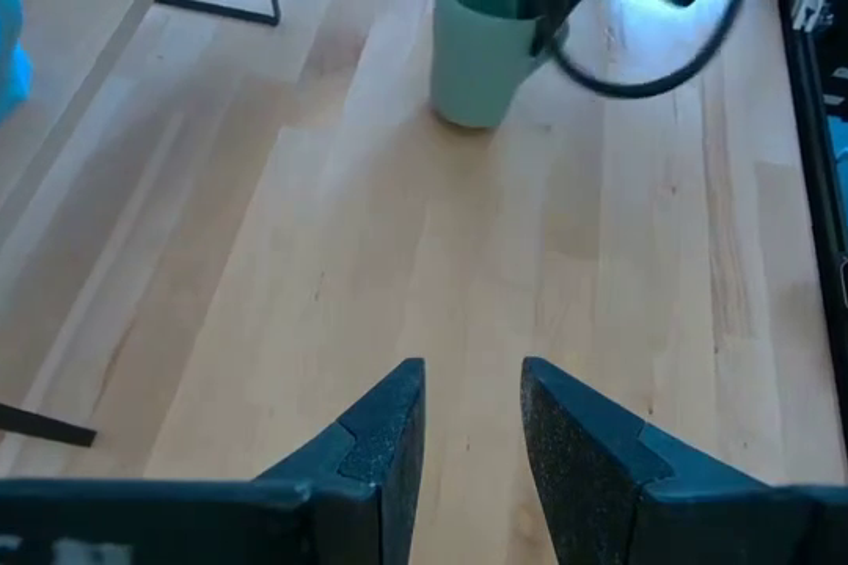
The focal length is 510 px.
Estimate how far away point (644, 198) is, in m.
0.440
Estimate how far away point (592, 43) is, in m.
0.515
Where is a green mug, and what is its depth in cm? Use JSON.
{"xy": [487, 60], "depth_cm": 38.1}
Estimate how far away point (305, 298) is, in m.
0.379
